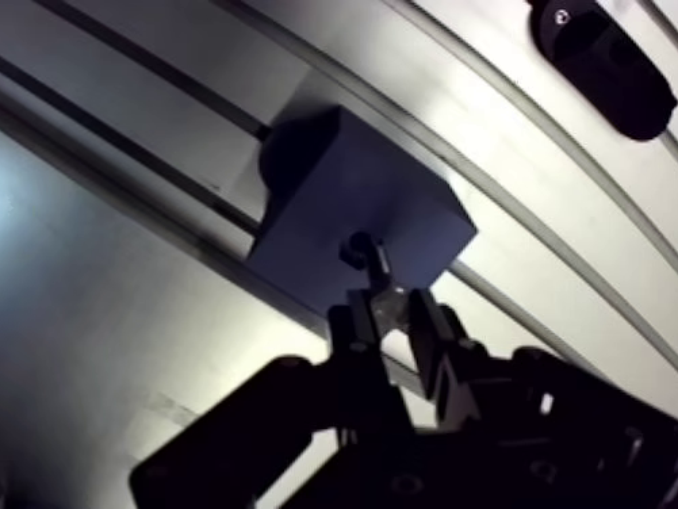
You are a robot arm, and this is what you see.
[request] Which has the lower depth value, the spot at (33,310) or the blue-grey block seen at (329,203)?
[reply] the blue-grey block seen at (329,203)
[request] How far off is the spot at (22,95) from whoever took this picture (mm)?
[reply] 260 millimeters
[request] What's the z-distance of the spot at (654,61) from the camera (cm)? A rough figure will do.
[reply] 25 centimeters
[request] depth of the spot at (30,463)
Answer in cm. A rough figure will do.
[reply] 38 centimeters
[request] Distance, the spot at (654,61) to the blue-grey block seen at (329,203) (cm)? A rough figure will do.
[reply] 21 centimeters
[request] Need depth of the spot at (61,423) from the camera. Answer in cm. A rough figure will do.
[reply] 36 centimeters
